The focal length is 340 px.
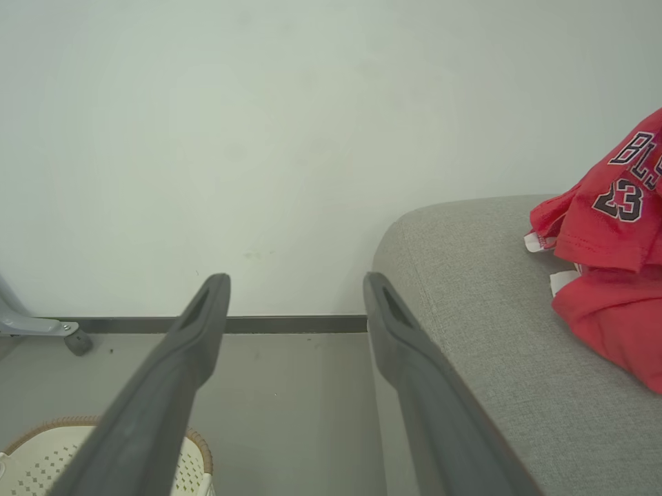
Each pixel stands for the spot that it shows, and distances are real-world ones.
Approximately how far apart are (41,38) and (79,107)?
4.18 inches

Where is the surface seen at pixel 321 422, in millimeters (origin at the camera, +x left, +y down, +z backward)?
(15, 311, -573)

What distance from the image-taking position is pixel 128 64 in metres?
0.51

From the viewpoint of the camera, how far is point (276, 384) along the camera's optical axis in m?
0.65

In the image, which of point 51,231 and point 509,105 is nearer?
point 509,105

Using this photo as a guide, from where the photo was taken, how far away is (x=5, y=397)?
627 millimetres

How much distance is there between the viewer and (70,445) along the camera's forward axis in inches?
17.11

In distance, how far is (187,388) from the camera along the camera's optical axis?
0.246ft

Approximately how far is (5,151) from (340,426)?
0.80m

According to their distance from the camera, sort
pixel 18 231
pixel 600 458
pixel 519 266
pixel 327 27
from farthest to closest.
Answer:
pixel 18 231 > pixel 327 27 > pixel 519 266 > pixel 600 458

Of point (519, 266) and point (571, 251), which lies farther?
point (519, 266)

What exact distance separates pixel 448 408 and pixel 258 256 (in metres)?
0.63

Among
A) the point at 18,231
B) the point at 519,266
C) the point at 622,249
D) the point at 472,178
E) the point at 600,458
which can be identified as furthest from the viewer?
the point at 18,231

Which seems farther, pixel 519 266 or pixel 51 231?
pixel 51 231

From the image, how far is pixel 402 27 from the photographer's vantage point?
47.9 cm

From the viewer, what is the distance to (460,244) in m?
0.40

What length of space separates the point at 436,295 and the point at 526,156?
0.35m

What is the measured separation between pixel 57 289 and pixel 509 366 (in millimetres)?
915

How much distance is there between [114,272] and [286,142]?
1.590 ft

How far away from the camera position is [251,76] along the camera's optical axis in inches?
20.32

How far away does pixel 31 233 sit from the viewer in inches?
26.14

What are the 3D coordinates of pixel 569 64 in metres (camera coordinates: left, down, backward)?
(-0.333, -0.256, -0.489)

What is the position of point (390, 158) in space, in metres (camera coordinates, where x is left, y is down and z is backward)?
(-0.098, -0.147, -0.566)
